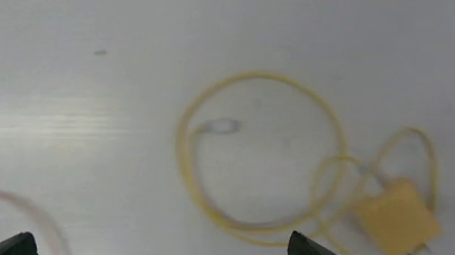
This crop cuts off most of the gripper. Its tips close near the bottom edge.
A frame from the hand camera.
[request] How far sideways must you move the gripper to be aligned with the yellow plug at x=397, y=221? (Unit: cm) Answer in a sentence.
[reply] Compared with the fingertips, the yellow plug at x=397, y=221 sits off to the side by 16.2 centimetres right.
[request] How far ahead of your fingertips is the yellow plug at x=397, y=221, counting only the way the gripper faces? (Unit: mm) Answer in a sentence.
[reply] Looking down the gripper's axis, the fingertips are behind the yellow plug at x=397, y=221 by 101 millimetres.
